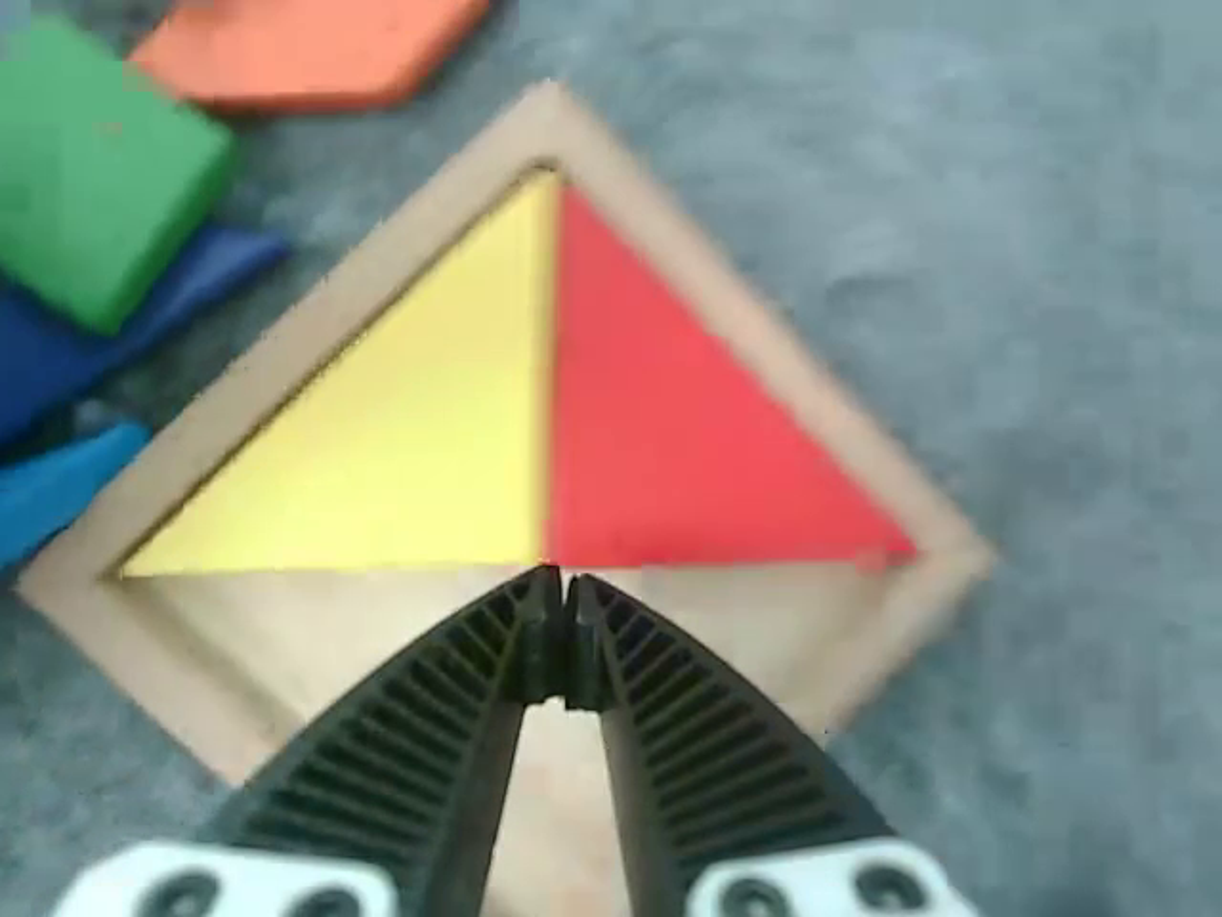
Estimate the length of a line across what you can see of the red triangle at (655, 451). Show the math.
Actual size ≈ 4.7 cm
Edge pixels: (549, 554), (743, 367)
Size in pixels = √((743 − 549)² + (554 − 367)²) = 269 px
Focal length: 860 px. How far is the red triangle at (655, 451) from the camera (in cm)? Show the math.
Depth = focal length × actual size ÷ size in pixels = 860 × 4.7 ÷ 269 = 15.0 cm
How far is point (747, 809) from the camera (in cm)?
8.4
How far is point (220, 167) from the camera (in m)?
0.135
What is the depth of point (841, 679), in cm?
15.8
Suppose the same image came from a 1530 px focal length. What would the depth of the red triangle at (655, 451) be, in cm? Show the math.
Depth = focal length × actual size ÷ size in pixels = 1530 × 4.7 ÷ 269 = 26.7 cm
